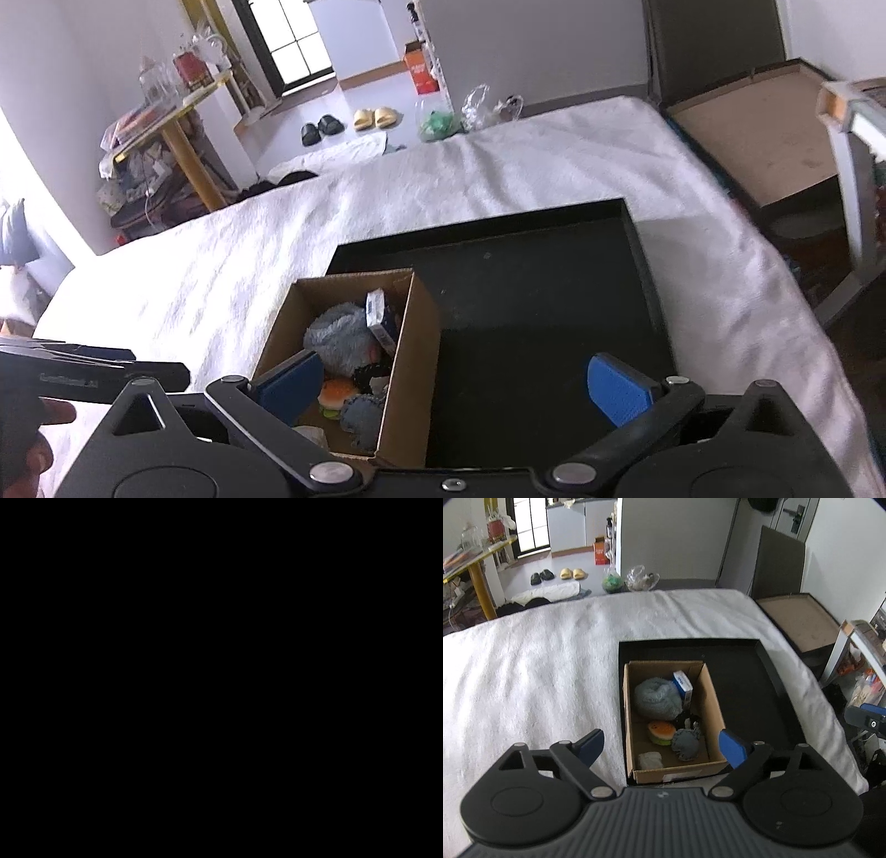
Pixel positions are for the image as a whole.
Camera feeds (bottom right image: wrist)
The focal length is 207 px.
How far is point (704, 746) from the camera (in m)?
0.375
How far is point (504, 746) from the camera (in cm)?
33.1
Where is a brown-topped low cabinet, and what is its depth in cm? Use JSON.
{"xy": [803, 623], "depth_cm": 71.3}
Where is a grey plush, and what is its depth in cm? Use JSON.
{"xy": [686, 745], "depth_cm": 34.6}
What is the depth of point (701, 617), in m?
0.655
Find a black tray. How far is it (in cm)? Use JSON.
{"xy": [769, 670], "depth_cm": 51.5}
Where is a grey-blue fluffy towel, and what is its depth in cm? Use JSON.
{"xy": [656, 699], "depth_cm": 34.7}
